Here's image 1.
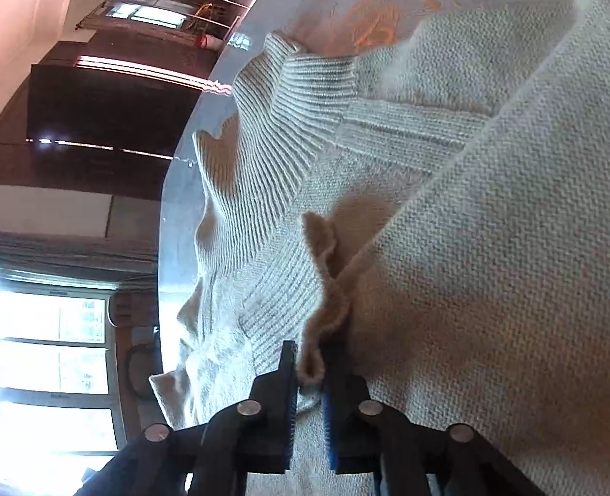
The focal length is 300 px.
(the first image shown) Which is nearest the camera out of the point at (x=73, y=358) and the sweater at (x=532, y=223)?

sweater at (x=532, y=223)

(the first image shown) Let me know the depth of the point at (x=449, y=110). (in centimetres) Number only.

9.7

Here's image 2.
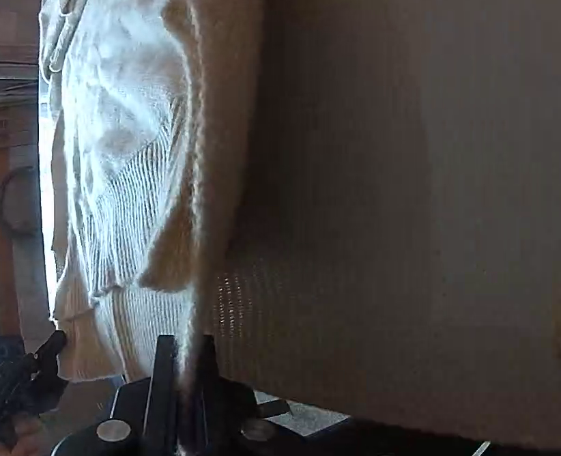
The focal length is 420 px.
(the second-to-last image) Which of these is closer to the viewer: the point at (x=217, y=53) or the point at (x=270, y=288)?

point at (x=270, y=288)

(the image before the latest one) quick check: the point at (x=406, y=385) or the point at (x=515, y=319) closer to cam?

point at (x=515, y=319)

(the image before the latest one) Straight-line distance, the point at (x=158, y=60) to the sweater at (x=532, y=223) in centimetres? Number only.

459.0

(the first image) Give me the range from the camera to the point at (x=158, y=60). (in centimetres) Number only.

318.5

